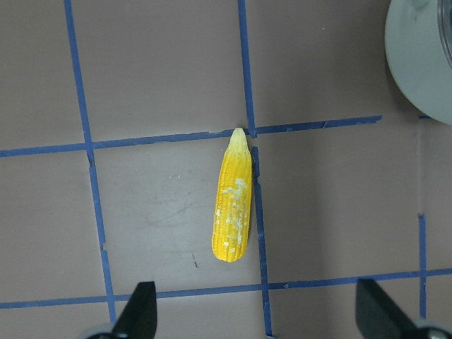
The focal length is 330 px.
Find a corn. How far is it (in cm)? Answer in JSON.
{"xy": [233, 206], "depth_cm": 44.5}
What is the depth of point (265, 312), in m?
0.517
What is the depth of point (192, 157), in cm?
48.5
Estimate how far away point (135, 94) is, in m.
0.472
